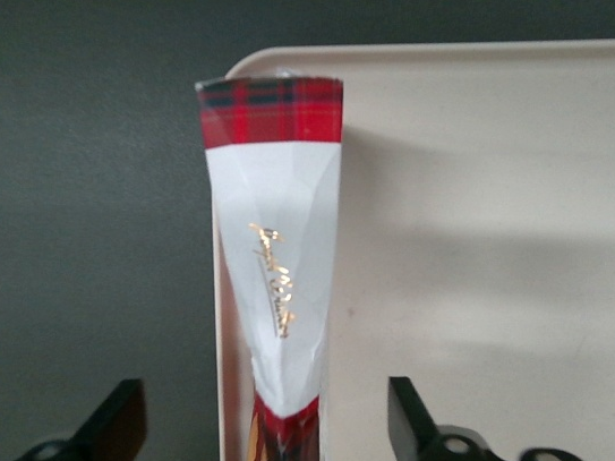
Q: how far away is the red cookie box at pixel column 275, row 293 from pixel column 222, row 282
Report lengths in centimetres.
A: about 12.0 cm
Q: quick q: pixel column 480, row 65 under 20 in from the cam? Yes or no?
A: yes
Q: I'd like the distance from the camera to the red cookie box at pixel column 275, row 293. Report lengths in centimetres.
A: about 11.6 cm
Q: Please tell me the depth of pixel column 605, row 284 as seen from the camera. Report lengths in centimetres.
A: about 21.9 cm
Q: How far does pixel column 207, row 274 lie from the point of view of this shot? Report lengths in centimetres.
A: about 23.4 cm
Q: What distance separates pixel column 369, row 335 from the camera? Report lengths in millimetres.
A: about 229 mm
